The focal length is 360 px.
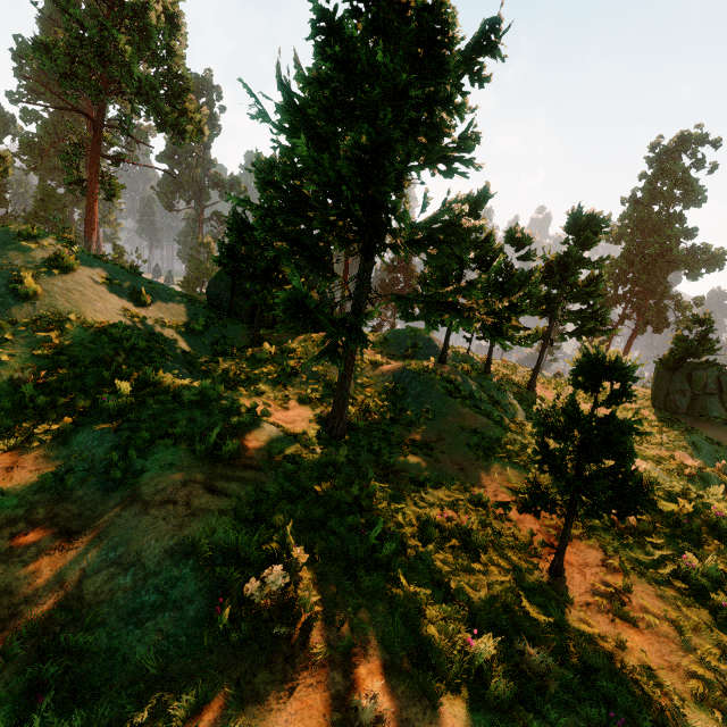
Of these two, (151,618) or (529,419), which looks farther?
(529,419)

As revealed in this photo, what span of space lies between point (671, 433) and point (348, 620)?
2197 centimetres

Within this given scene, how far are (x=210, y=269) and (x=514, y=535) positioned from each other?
229 ft

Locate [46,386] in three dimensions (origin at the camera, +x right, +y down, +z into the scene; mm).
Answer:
(-5947, 436, 6809)

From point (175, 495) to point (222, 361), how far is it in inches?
289

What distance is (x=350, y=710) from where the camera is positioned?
3180mm

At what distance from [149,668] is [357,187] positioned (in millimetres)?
6691

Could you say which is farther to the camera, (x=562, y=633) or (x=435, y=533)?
(x=435, y=533)

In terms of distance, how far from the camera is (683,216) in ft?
155

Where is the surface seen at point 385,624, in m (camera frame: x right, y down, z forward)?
(0.25, 2.92, 4.07)

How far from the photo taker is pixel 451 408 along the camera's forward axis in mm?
11078

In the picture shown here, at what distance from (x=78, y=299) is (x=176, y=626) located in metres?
9.03

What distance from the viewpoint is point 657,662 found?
441cm

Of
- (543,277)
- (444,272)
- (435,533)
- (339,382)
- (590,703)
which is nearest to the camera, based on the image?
(590,703)

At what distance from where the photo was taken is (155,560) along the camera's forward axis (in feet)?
13.3

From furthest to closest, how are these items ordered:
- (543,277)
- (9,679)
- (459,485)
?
(543,277) > (459,485) > (9,679)

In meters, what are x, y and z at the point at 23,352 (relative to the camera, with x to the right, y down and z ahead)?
(-7.09, -0.22, 7.58)

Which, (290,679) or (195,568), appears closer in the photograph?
(290,679)

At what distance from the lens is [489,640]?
14.2 feet

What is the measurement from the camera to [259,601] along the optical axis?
3.62 meters

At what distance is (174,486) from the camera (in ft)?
15.9

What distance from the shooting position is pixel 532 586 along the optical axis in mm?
5348

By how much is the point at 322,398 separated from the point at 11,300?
7905 mm
